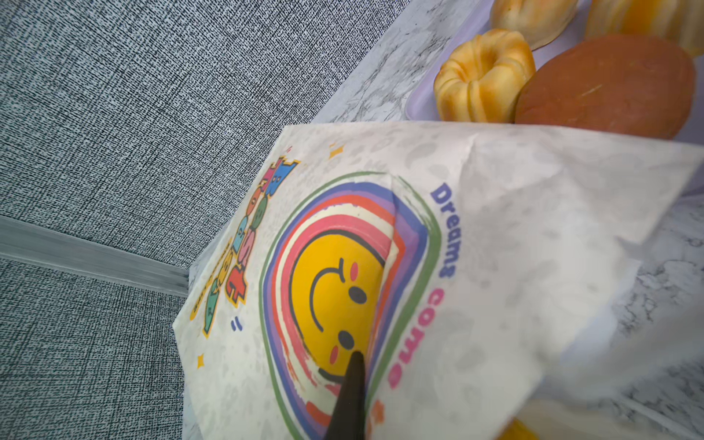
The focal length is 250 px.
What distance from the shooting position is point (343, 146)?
140mm

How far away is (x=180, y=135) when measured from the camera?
438 mm

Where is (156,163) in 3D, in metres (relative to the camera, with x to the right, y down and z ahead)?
(-0.372, -0.105, 0.444)

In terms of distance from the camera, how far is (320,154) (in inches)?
6.03

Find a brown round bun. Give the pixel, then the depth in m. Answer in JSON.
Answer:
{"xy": [609, 83], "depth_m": 0.148}

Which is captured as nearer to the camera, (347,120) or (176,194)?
(347,120)

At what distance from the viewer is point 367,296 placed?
9.7 cm

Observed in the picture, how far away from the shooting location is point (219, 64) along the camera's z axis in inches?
16.05

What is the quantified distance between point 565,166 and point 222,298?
18.7cm

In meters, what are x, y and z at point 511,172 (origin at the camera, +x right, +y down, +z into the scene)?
(0.043, -0.014, 0.070)

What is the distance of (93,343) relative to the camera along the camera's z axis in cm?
39.7

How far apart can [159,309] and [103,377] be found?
14.1cm

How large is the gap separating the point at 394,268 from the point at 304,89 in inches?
19.48

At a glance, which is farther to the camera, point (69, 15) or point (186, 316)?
point (69, 15)

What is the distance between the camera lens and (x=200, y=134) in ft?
1.47

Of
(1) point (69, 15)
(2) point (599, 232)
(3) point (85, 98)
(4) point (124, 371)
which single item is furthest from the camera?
(4) point (124, 371)

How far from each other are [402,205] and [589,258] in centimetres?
5.4

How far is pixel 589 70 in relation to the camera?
0.15 meters
